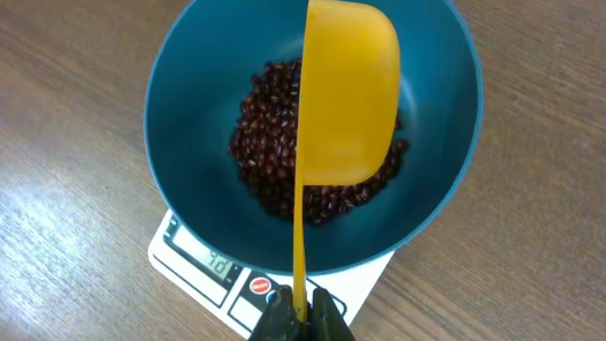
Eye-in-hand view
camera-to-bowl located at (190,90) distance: 22.6 cm
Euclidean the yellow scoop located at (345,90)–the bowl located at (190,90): 13.8 cm
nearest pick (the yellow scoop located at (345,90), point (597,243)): the yellow scoop located at (345,90)
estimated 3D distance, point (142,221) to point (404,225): 22.1 cm
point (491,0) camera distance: 27.2 cm
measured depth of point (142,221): 30.6 cm
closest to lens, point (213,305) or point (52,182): point (213,305)
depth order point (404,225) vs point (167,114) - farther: point (167,114)
